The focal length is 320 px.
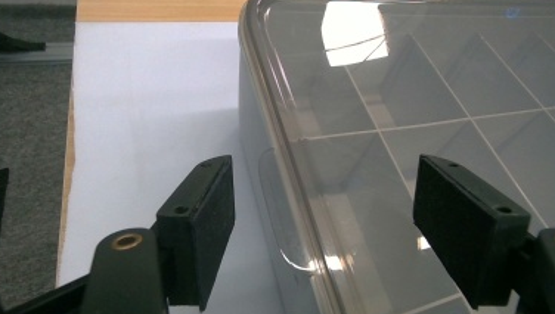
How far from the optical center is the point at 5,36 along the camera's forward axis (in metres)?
0.975

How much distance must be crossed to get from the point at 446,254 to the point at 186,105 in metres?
0.185

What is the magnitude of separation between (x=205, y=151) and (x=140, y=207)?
0.164 ft

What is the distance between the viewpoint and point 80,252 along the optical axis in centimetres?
16.0

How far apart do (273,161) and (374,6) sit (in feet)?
0.423

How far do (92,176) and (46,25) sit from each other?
1.216 m

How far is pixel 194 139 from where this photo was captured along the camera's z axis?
0.206 meters

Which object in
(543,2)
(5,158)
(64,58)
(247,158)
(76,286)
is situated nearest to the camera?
(76,286)

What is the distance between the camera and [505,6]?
220 millimetres

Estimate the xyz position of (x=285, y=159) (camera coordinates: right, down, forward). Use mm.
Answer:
(3, 1, 111)

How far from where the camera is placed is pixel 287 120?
12.0cm

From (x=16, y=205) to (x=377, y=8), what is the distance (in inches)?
35.90

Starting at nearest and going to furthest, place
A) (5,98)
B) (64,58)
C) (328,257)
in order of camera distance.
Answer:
(328,257) < (5,98) < (64,58)

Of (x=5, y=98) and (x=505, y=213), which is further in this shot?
(x=5, y=98)

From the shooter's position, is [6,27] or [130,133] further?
[6,27]

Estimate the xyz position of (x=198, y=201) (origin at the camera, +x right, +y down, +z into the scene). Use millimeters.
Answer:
(-18, 10, 74)

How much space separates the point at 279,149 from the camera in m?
0.113

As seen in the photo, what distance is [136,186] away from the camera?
183 millimetres

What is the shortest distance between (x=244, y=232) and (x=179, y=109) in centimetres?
9.6

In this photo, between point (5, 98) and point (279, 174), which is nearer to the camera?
point (279, 174)

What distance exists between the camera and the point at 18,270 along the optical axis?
701mm

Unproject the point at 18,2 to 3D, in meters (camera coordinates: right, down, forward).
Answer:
(-0.881, -0.528, 1.129)

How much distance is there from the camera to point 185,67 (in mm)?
241
